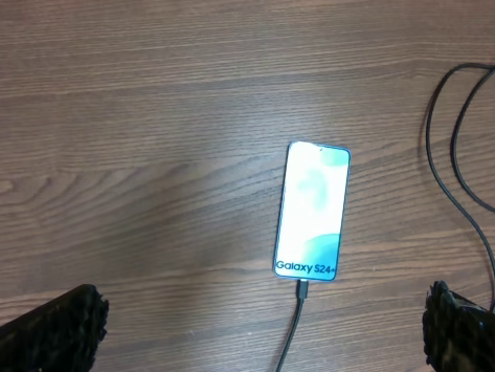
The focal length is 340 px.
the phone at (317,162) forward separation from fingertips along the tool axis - 301 mm
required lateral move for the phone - right
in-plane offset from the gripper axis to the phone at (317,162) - right 57 mm and down 82 mm
